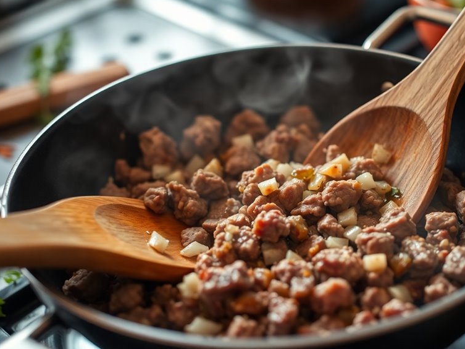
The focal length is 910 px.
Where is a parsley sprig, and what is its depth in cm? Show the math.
Position in the image: (49, 69)
Edges: (37, 117), (63, 29)
Apparent size = √((63 - 37)² + (117 - 29)²) = 92 px
True size ≈ 6.2 cm
Distance = focal length · true size / apparent size = 910 · 6.2 / 92 = 61.3 cm
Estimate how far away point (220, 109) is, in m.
0.530
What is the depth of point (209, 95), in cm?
52.2
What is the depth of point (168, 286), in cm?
41.8
